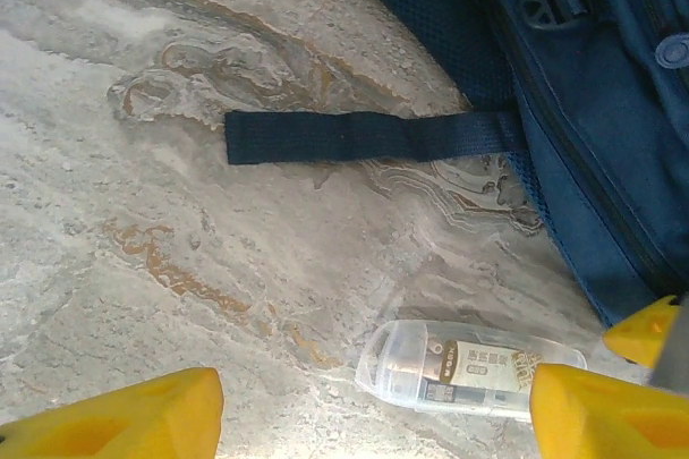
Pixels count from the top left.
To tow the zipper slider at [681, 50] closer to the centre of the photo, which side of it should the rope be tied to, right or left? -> left
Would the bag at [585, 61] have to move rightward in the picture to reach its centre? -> no
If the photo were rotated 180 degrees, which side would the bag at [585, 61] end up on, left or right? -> left
